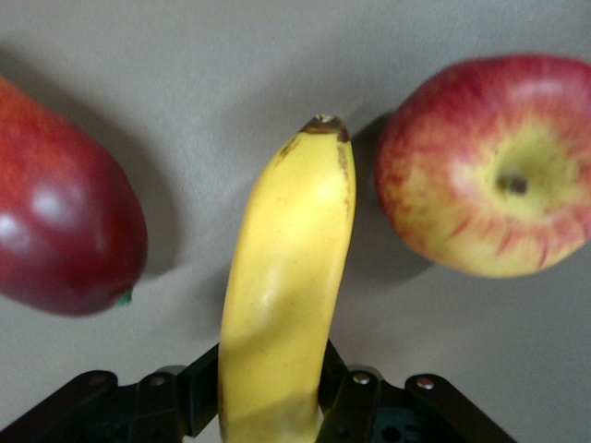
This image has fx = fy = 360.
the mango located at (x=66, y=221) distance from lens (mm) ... 121
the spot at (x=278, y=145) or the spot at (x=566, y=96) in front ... spot at (x=566, y=96)
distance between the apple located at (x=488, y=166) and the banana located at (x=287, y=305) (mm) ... 70
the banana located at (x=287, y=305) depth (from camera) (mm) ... 108
